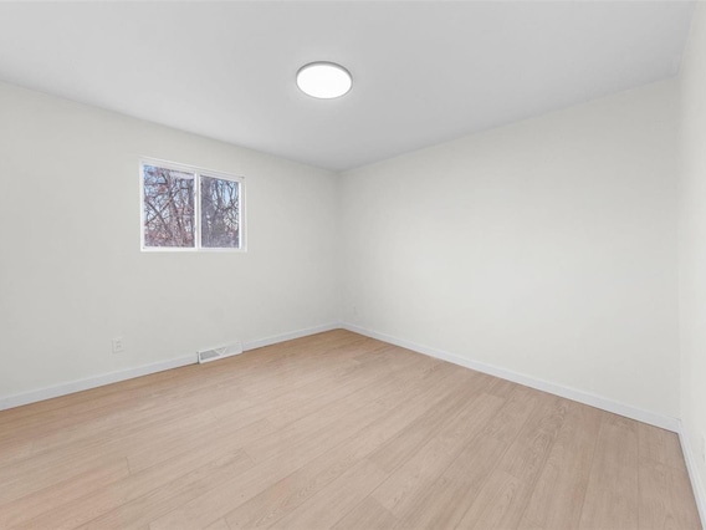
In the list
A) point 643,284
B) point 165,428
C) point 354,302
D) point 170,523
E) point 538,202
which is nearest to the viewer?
point 170,523

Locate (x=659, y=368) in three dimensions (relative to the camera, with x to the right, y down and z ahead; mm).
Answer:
(2182, 746, 2174)

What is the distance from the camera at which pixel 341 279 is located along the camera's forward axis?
459cm

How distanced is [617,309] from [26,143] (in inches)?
189

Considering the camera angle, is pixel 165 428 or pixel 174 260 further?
pixel 174 260

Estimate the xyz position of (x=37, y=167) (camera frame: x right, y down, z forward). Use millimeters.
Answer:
(-2536, -782, 2094)

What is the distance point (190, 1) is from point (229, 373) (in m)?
2.85

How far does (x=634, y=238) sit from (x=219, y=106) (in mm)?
3471

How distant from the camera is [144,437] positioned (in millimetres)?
1779

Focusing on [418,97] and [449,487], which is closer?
[449,487]

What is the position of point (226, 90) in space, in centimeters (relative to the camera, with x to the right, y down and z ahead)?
(-100, -136, 214)

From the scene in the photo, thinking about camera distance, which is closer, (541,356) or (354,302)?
(541,356)

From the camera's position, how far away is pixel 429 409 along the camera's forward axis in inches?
88.9

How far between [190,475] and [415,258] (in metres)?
2.96

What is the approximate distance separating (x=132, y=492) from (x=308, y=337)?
2737 mm

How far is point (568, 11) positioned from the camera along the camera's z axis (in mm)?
1554

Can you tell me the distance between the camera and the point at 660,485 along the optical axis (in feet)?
5.23

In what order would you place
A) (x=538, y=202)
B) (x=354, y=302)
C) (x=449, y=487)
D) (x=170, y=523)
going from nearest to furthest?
(x=170, y=523), (x=449, y=487), (x=538, y=202), (x=354, y=302)

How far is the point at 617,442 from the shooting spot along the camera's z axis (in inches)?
76.6

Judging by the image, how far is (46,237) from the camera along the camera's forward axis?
2134 millimetres

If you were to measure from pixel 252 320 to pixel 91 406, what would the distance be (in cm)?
168

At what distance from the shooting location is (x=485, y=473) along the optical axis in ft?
5.32

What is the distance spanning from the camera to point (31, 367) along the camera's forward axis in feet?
6.83
